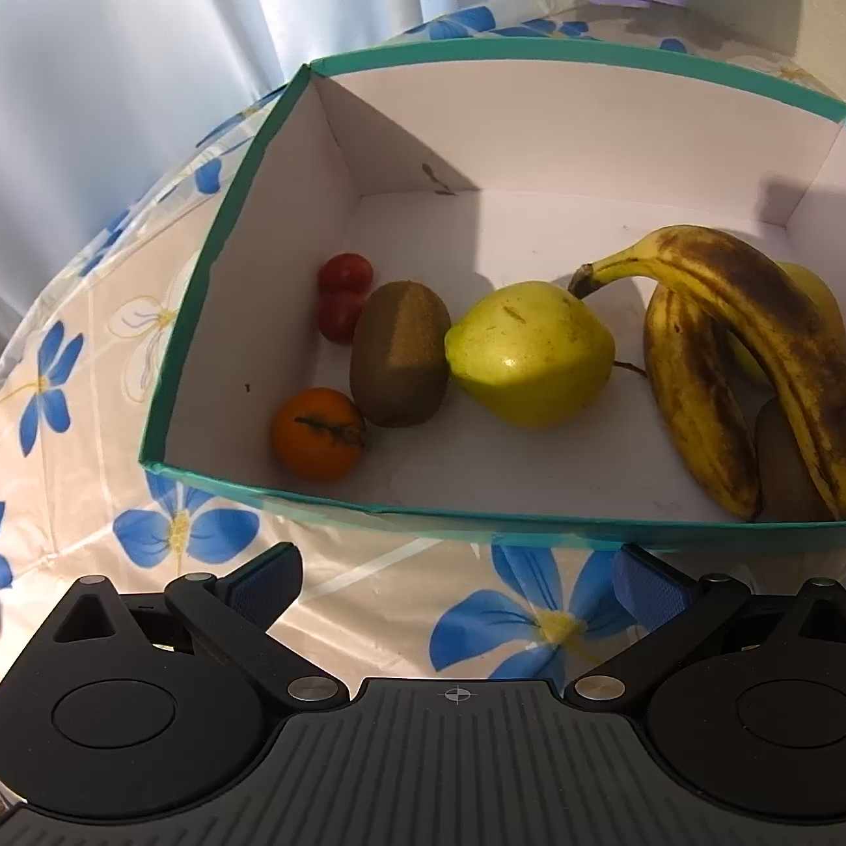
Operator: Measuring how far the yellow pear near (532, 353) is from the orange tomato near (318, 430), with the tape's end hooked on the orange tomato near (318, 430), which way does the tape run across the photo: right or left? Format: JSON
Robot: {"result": "right"}
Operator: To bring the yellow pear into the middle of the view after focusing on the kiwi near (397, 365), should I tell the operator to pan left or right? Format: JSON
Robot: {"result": "right"}
